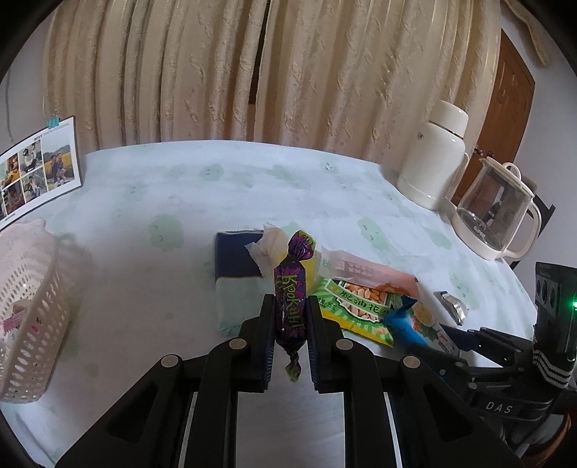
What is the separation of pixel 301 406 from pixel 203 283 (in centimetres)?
13.3

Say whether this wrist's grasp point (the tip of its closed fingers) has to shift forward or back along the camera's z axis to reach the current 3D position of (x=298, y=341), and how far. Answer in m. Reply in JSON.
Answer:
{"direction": "back", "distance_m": 0.026}

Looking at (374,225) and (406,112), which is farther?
(406,112)

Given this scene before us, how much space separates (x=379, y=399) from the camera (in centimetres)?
5.0

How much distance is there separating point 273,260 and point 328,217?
5.86 inches

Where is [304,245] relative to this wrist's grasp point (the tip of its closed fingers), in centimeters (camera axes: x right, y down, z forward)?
(1.0, -3.4, 0.5)

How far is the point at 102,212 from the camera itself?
230mm

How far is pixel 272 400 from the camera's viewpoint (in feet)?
0.412

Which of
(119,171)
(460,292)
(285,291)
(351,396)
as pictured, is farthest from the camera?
(119,171)

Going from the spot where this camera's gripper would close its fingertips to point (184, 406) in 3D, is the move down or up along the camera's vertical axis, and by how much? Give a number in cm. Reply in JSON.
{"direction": "down", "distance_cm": 2.2}

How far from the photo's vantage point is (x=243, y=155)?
0.396m

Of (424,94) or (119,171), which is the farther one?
(424,94)

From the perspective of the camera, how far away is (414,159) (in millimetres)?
398

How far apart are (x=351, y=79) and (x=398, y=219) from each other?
67.8cm

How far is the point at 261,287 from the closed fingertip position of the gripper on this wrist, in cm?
5.5

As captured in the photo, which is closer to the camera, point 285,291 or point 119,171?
point 285,291

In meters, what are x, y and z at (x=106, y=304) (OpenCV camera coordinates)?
(-0.166, 0.055, 0.144)

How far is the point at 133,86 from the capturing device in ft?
1.636

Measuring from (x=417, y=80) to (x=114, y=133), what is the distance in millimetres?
1319

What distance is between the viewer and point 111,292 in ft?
0.506

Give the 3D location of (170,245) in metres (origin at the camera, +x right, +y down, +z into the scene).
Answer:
(-0.128, 0.002, 0.215)

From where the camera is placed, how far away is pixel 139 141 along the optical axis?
25.76 inches

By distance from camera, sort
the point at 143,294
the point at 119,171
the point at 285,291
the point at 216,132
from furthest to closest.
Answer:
the point at 216,132, the point at 119,171, the point at 143,294, the point at 285,291

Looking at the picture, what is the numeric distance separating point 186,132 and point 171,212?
27.19 inches

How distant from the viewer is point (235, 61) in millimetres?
555

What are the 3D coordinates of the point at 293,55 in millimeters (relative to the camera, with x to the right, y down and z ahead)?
(13, -620, 529)

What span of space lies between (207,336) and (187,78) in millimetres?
873
